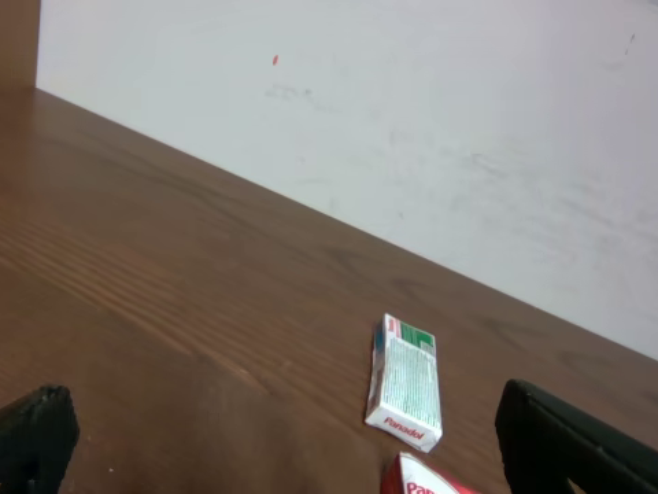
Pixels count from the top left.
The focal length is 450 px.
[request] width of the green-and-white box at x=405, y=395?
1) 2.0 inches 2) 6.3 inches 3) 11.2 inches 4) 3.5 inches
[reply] 1
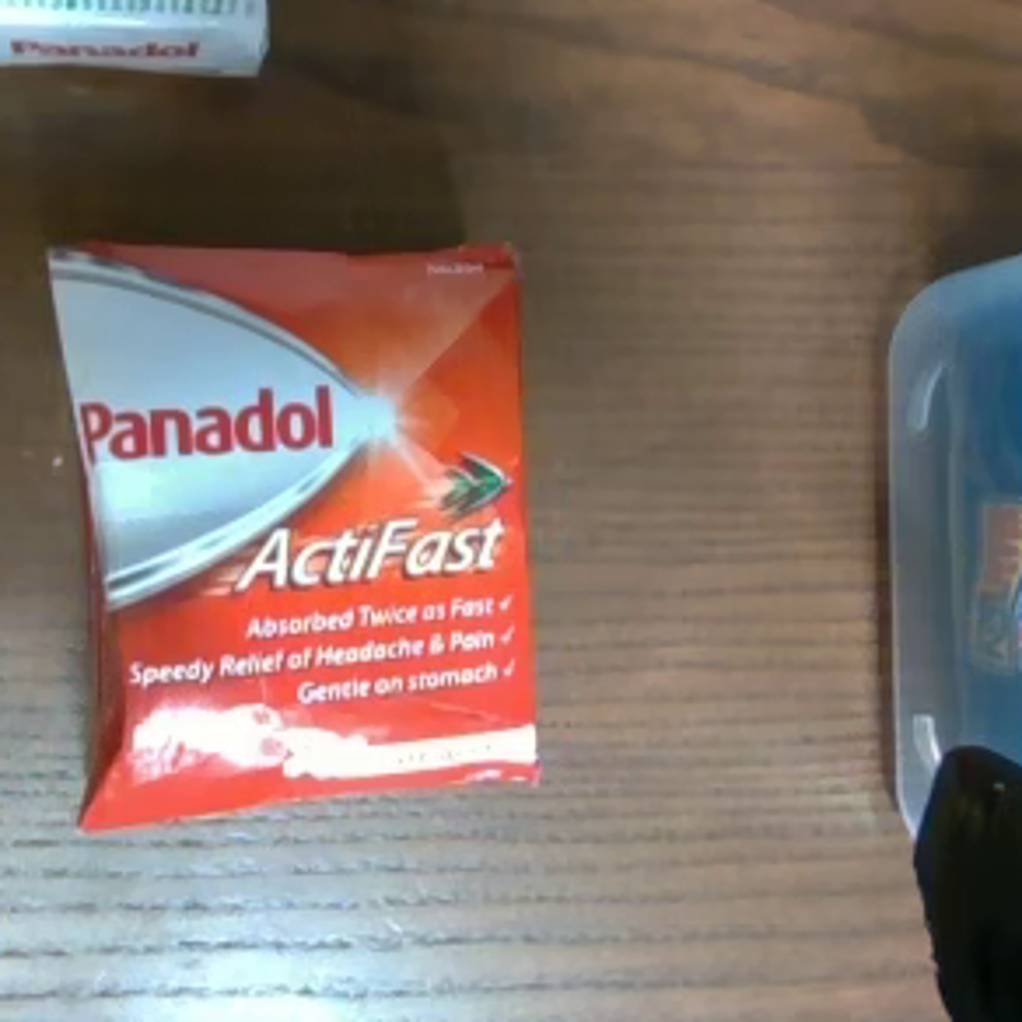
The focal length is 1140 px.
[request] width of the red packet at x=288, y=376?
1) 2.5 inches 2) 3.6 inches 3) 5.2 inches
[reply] 1
